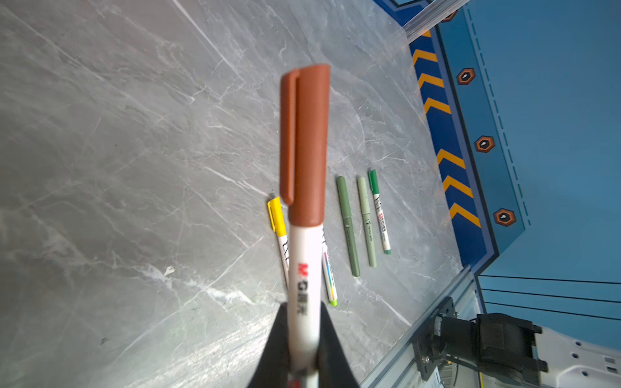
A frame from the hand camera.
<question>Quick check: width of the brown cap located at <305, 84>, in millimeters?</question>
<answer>12 millimeters.</answer>
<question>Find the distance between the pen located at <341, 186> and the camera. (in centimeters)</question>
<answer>33.0 centimeters.</answer>
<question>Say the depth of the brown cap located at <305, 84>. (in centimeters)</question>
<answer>5.6 centimeters.</answer>
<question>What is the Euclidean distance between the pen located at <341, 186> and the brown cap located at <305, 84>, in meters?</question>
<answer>0.281 meters.</answer>
